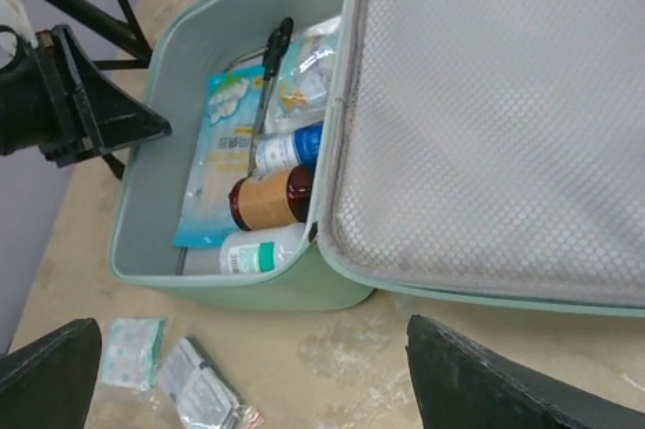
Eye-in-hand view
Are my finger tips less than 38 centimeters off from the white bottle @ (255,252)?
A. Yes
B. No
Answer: A. Yes
